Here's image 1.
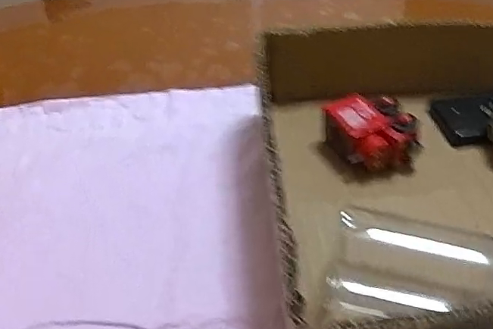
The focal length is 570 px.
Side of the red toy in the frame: right.
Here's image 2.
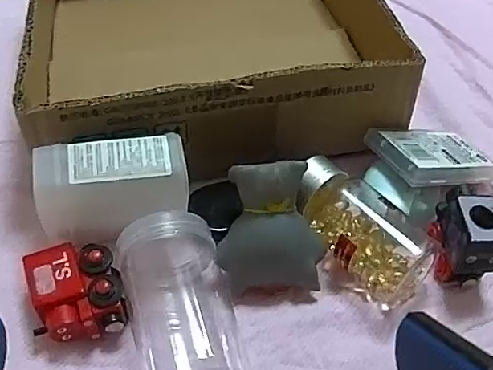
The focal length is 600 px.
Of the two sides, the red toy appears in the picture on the left.
